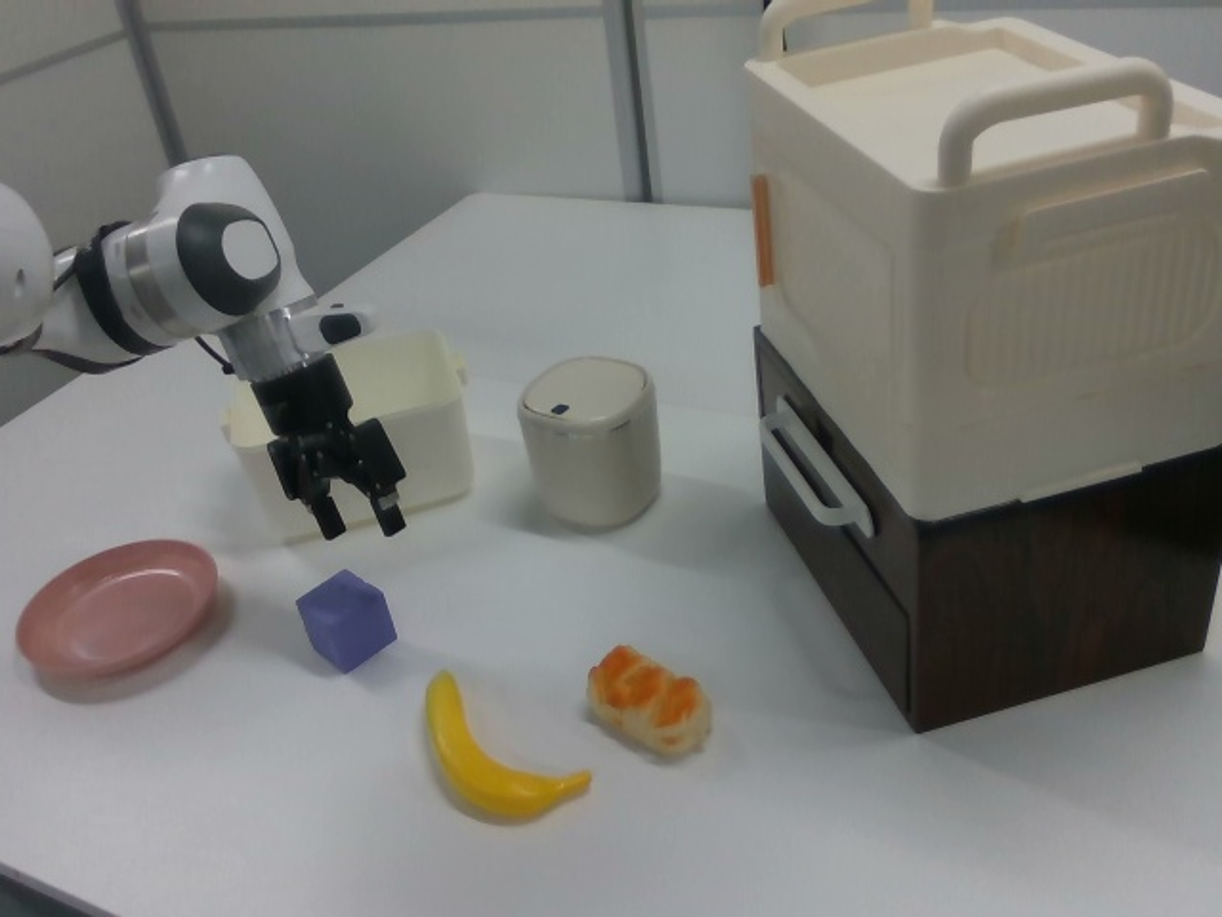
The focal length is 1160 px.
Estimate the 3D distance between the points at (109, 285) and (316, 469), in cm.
24.8
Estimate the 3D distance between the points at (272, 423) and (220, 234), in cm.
19.0
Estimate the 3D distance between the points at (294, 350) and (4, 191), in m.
0.32
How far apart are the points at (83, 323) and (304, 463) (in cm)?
22.6
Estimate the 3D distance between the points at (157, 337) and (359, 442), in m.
0.18
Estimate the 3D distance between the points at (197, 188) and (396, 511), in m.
0.31
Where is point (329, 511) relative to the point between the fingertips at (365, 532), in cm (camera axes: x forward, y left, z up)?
2.4, 3.9, 1.8
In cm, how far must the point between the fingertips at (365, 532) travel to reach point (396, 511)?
5.9
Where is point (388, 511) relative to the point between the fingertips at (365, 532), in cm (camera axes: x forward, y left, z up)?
-4.8, -3.0, 2.1
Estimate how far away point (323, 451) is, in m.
1.01
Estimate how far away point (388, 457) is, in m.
1.00
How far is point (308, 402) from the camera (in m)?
0.99
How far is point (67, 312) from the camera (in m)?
0.87
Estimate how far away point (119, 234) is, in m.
0.88
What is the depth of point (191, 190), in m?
0.91
